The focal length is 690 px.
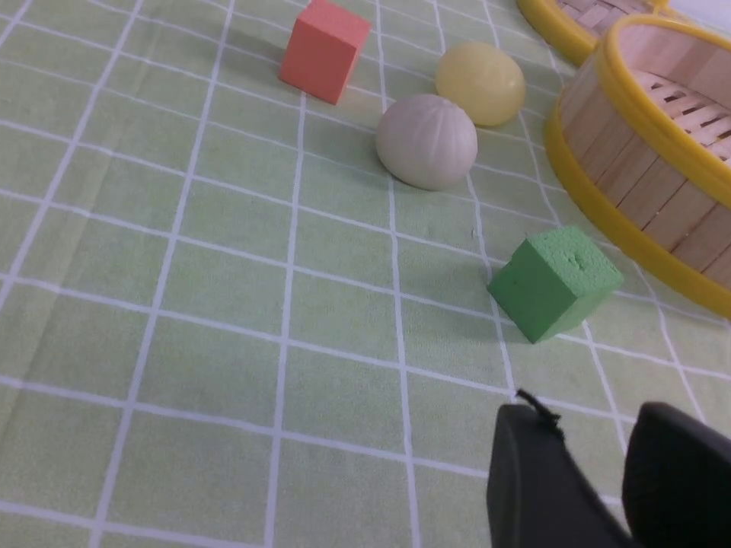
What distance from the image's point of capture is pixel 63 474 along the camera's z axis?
0.19m

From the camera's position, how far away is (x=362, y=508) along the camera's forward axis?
21.8 cm

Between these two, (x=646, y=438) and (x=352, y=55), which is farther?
(x=352, y=55)

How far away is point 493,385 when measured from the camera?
10.90 inches

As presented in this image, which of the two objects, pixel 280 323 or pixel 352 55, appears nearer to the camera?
pixel 280 323

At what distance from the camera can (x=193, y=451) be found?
0.685ft

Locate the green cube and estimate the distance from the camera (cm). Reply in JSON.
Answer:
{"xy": [554, 283], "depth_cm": 28.7}

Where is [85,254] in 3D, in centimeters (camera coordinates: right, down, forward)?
(-10.2, -0.7, 24.5)

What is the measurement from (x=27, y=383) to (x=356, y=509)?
0.11m

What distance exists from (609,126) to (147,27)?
25.2 cm

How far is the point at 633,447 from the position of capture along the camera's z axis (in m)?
0.12

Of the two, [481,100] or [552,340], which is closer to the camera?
[552,340]

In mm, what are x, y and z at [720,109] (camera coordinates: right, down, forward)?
(251, -116, 508)

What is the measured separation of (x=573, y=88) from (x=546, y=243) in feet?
0.56

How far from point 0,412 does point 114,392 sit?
0.107 feet

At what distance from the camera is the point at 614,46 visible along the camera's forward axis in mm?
398

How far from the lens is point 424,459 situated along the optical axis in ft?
0.79

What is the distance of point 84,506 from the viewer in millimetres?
186
